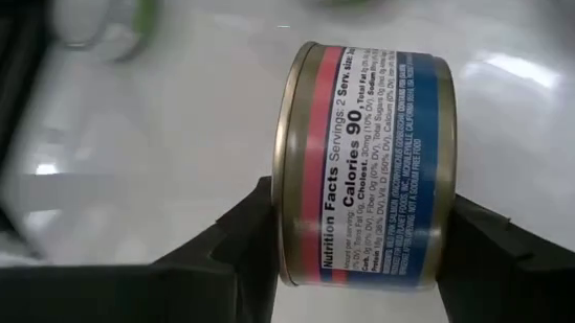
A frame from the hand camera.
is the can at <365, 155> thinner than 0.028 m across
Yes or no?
No.
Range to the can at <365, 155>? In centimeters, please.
The can at <365, 155> sits about 7.8 cm away.
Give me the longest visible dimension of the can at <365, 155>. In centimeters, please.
About 6.4 cm.
